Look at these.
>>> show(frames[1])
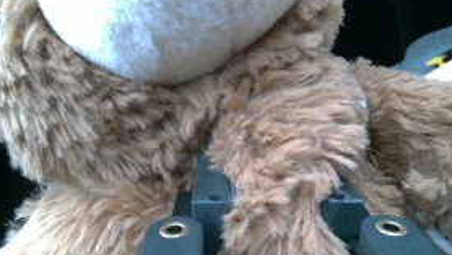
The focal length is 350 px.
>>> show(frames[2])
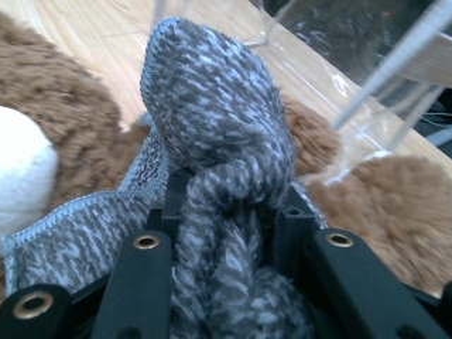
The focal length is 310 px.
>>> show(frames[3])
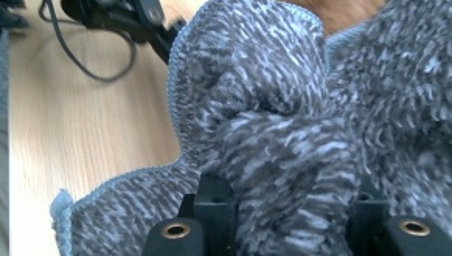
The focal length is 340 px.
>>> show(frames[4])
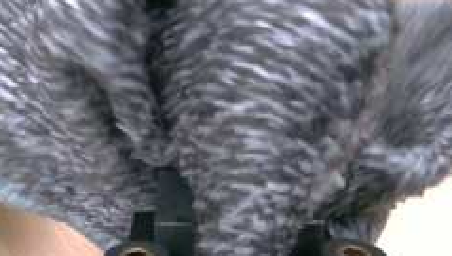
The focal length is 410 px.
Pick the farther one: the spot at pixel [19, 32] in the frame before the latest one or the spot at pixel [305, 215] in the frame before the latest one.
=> The spot at pixel [19, 32] in the frame before the latest one.
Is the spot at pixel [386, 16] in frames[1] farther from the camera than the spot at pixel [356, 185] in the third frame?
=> Yes.
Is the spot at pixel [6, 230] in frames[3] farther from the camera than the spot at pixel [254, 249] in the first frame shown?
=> Yes.
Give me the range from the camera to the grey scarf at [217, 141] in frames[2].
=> 0.091 m.
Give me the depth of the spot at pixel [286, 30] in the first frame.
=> 0.105 m.
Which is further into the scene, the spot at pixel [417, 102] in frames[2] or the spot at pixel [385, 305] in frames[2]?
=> The spot at pixel [417, 102] in frames[2].
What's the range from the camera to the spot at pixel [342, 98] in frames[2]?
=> 0.439 m.
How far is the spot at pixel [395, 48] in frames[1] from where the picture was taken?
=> 1.456 m.
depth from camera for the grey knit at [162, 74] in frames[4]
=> 0.084 m.
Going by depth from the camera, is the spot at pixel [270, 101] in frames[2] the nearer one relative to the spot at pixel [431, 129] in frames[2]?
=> Yes.
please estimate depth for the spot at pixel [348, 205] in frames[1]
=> 0.080 m.
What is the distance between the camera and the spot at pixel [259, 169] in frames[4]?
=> 0.072 m.
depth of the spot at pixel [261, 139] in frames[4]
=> 0.072 m.
